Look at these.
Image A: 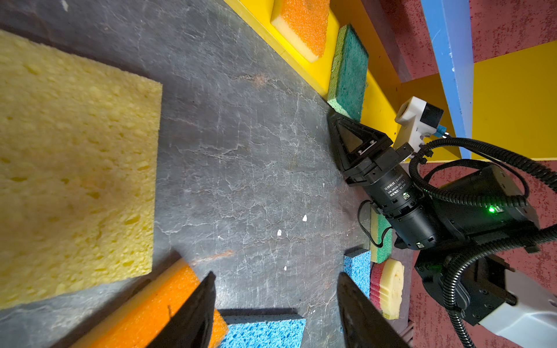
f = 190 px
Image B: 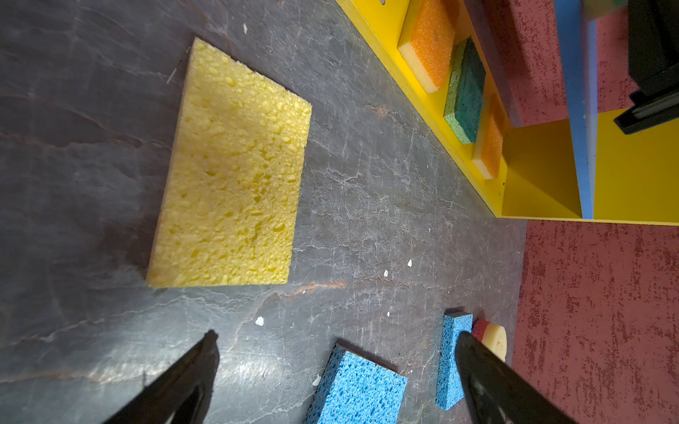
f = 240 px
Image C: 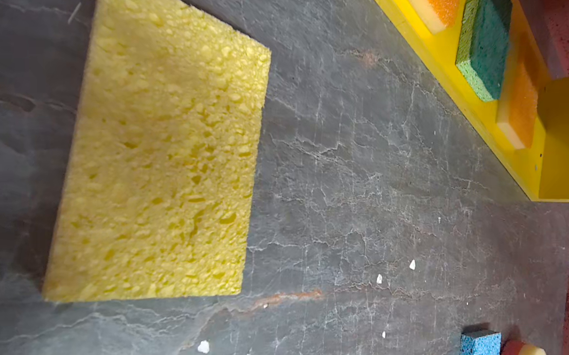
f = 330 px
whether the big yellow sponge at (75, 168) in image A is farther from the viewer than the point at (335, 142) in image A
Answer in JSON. {"value": false}
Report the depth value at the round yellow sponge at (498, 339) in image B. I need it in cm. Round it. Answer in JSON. {"value_cm": 42}
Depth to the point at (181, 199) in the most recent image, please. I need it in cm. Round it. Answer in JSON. {"value_cm": 15}
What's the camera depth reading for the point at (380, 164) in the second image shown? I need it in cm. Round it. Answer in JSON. {"value_cm": 25}
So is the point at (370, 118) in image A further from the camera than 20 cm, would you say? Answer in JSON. {"value": true}
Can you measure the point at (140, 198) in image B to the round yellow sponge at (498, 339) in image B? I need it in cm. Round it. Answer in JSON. {"value_cm": 53}
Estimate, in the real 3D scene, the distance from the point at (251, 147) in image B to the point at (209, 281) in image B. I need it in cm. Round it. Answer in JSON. {"value_cm": 8}
